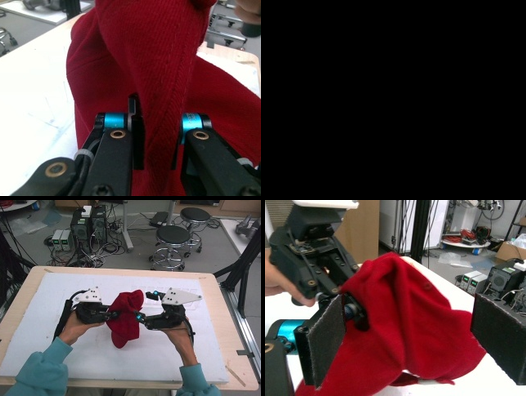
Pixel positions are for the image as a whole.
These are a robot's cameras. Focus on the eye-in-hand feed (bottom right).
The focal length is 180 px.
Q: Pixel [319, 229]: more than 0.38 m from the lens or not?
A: no
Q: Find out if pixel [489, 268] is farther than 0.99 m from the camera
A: yes
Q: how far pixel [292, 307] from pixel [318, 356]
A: As the crow flies, pixel [292, 307] to pixel [318, 356] is 0.42 m.
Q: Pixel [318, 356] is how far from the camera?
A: The photo places pixel [318, 356] at a depth of 0.07 m.
